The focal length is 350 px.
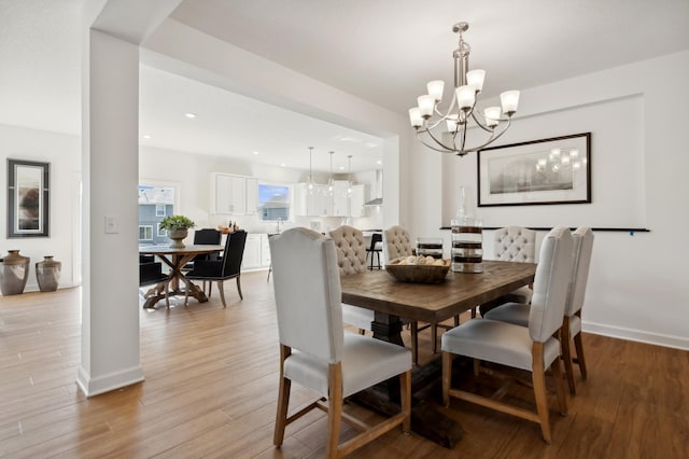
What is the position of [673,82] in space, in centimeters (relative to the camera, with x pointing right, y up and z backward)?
(281, 126, -298)

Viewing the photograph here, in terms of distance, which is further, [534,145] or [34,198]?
[34,198]

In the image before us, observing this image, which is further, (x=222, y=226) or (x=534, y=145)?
(x=222, y=226)

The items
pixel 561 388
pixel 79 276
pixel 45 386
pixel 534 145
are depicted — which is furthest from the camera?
pixel 79 276

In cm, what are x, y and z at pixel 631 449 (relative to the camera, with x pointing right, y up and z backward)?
(132, -101, -160)

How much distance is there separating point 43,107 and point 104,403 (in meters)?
3.98

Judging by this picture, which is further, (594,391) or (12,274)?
(12,274)

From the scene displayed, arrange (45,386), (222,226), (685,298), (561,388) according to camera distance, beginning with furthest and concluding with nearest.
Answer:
(222,226), (685,298), (45,386), (561,388)

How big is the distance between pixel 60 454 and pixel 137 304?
0.89 m

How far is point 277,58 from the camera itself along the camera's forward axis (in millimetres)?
3029

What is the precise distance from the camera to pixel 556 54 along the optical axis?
2.98 m

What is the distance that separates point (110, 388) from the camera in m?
2.18

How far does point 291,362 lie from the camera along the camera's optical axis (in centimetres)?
162

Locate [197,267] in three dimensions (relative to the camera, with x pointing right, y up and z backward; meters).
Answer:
(-1.89, -0.49, -4.49)

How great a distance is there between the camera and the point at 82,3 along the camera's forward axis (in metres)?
2.26

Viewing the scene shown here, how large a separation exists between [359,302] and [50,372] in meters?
2.37

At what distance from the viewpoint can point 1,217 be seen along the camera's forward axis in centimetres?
499

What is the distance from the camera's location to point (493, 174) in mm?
4117

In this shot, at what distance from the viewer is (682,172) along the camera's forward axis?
9.65 feet

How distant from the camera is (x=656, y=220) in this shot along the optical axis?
3059 mm

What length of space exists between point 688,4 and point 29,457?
4.51 m

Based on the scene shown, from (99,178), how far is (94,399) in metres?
1.33

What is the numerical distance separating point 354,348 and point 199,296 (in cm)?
352
